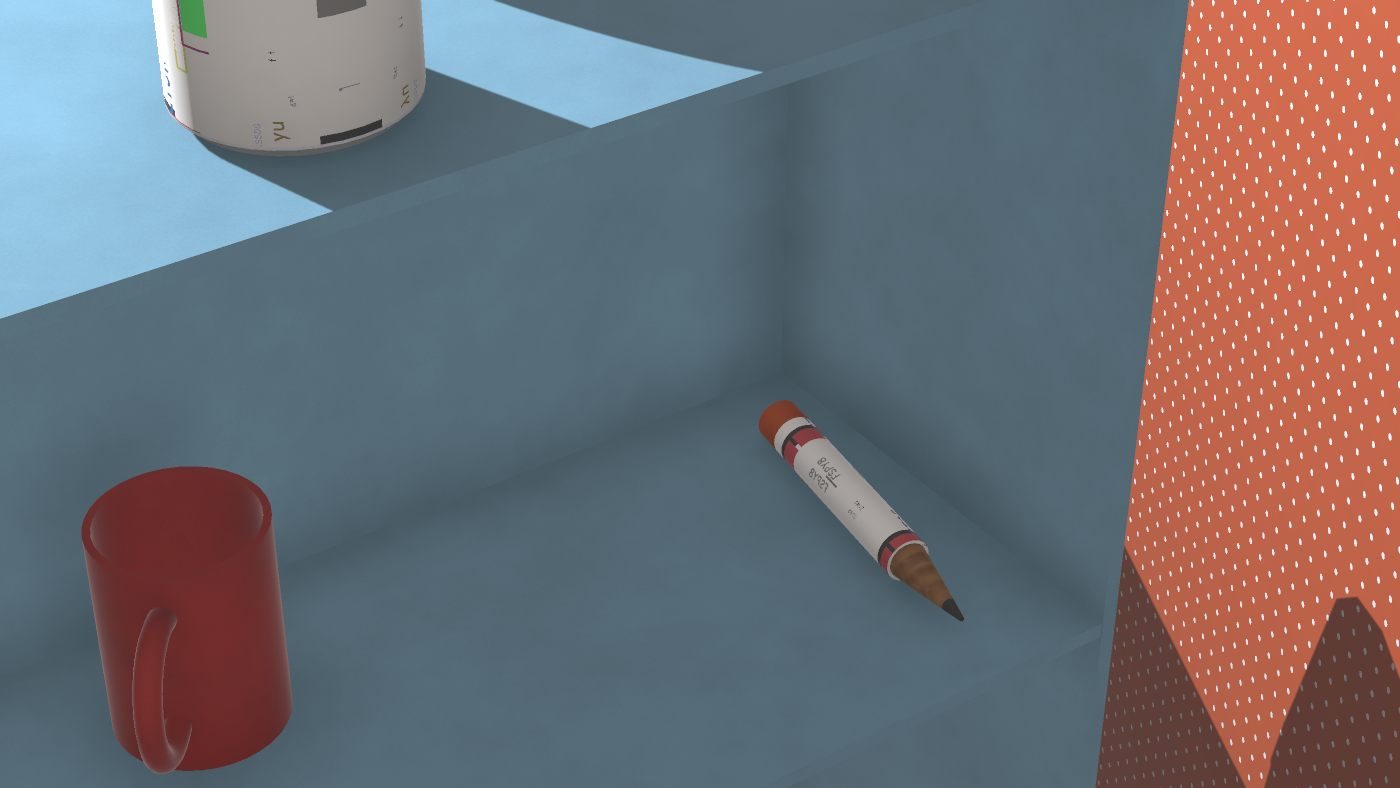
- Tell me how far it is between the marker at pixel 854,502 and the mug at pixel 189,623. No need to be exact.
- 28cm.
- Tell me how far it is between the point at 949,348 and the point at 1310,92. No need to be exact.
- 55cm.
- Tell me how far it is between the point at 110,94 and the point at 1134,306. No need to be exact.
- 37cm.
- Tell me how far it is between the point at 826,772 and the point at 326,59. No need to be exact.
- 61cm.
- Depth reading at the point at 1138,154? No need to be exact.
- 90cm.
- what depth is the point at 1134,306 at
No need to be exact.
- 93cm.
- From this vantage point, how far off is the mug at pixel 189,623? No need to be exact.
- 90cm.
